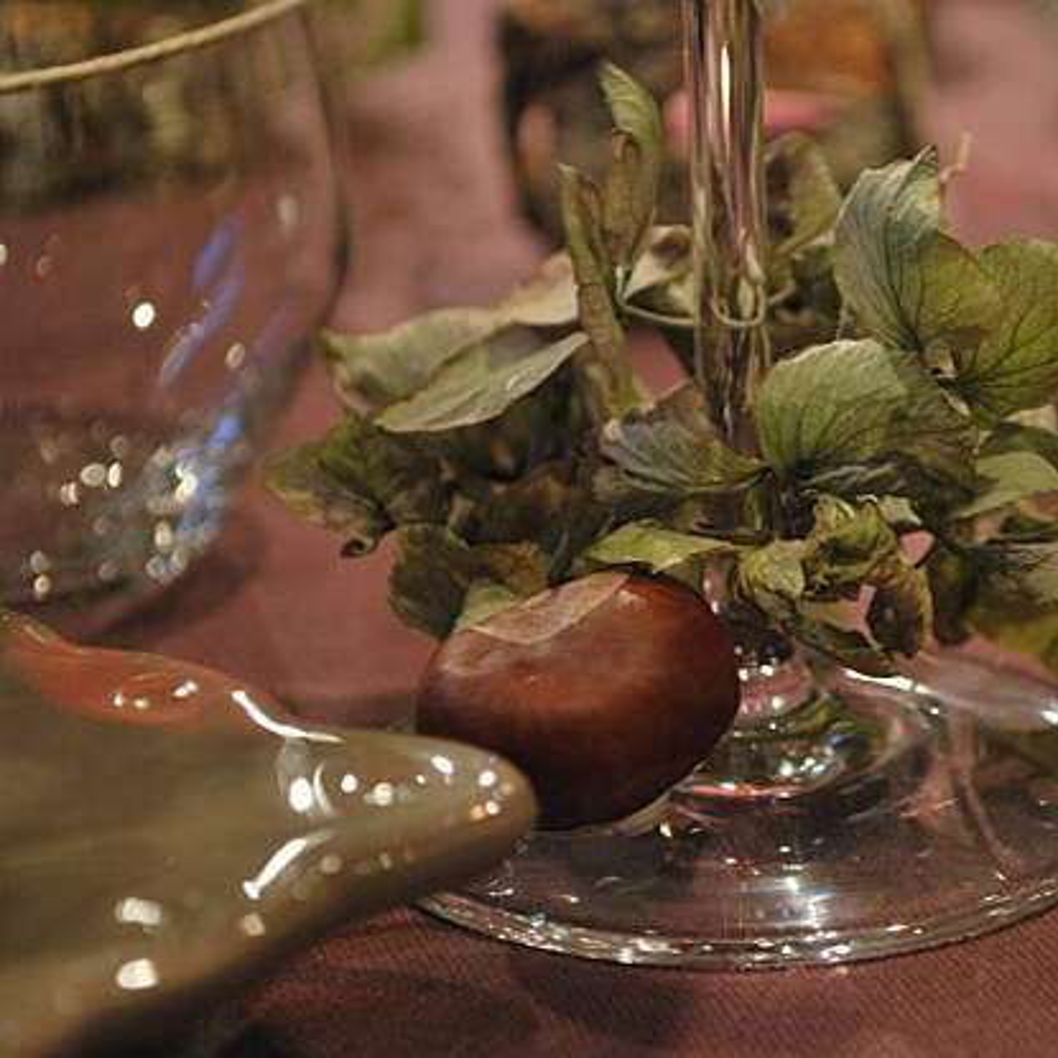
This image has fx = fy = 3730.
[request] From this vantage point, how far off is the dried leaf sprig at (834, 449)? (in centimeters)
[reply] about 33.9 centimeters
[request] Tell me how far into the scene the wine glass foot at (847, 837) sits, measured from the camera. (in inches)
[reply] about 14.0 inches
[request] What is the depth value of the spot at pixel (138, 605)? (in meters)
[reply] about 0.434 meters
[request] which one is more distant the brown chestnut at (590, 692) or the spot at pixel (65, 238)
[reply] the spot at pixel (65, 238)
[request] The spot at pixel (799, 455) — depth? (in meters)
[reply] about 0.340 meters
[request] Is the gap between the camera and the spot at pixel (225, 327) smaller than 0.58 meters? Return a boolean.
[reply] true
